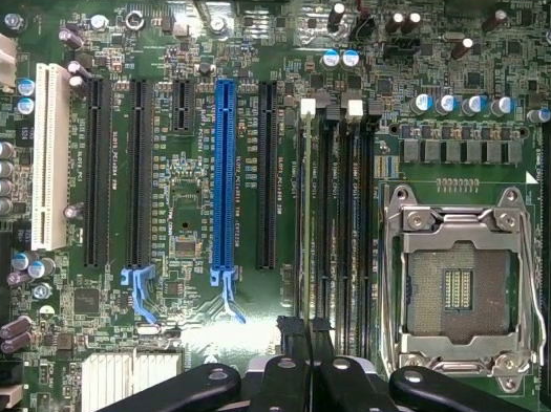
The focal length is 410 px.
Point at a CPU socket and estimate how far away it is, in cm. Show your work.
Position in the image: (459, 275)
Endpoints: (460, 374), (465, 205)
Span in pixels = √((465 - 460)² + (374 - 205)²) = 169 px
Real span ≈ 8.3 cm
Depth = focal length · real span / span in pixels = 410 · 8.3 / 169 = 20.1 cm
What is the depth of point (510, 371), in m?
0.201
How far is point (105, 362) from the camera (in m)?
0.193
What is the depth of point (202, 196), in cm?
20.3
